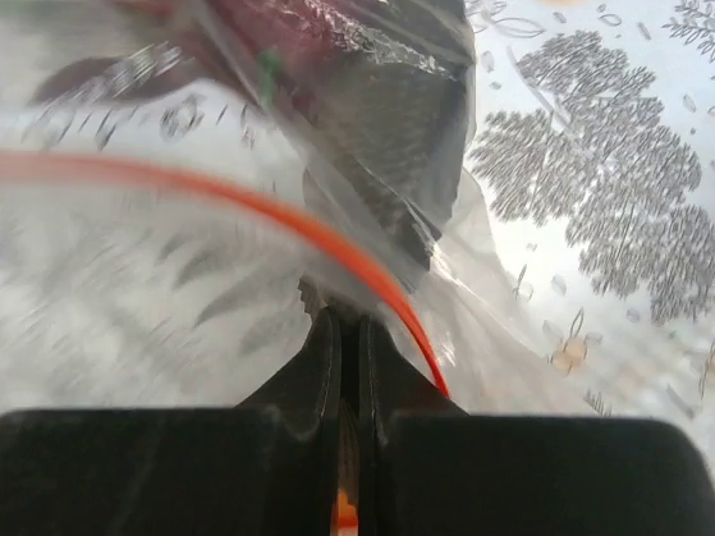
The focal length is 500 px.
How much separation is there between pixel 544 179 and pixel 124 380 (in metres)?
0.19

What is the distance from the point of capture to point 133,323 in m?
0.21

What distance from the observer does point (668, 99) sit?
211 mm

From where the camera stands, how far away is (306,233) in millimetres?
209

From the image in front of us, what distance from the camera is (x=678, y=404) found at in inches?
8.01

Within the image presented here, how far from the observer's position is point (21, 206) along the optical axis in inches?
8.40

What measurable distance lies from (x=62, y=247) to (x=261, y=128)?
0.10m

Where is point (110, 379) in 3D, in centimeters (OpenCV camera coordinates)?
(-10.3, 4.6, 20.8)

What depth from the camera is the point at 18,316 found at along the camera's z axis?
21.1 cm

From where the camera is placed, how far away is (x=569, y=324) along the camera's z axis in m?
0.21

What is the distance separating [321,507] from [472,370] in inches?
6.18

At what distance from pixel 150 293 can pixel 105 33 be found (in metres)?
0.12

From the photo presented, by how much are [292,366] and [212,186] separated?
133 millimetres

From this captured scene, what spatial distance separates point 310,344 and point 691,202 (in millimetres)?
183

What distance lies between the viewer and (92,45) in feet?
0.71

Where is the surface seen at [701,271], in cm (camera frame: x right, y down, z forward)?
(14.3, 0.2, 20.6)

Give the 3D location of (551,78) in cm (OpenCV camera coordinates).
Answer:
(8.3, -8.1, 21.2)

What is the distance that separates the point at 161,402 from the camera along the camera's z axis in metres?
0.21
